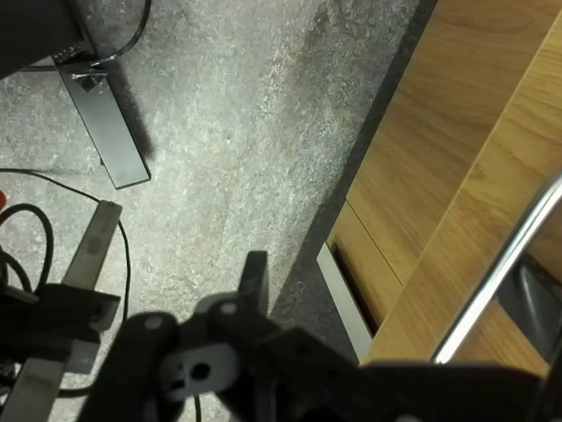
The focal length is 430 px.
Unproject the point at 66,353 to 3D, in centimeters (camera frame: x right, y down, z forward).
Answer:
(-10.4, 6.9, 21.2)

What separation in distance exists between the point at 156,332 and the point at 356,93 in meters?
0.85

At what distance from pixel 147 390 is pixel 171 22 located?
31.29 inches

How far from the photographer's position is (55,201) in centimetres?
88.4

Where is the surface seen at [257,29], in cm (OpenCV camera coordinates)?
(-4.2, -33.6, 80.0)

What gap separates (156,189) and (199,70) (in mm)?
262

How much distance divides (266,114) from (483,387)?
2.706 feet

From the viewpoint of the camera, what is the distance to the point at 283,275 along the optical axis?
106.4 centimetres

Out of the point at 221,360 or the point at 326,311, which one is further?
the point at 326,311

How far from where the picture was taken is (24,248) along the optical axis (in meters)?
0.91

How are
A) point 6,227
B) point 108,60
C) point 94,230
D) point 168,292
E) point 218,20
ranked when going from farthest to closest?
point 168,292 > point 6,227 > point 218,20 > point 108,60 > point 94,230

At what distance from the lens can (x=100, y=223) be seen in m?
0.32

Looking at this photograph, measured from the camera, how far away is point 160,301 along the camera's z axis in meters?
1.04

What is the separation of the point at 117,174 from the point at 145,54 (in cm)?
22.4

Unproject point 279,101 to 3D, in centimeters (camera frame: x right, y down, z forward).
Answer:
(-0.3, -22.2, 86.7)

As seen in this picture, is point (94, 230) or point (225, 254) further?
point (225, 254)

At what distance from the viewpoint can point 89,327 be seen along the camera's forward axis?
0.22 m

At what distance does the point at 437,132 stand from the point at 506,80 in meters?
0.12

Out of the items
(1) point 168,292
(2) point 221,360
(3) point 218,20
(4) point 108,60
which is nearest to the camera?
(2) point 221,360

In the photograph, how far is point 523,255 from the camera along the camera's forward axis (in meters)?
0.14

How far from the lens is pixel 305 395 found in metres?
0.08

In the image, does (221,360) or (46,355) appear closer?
(221,360)

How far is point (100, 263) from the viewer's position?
283 millimetres
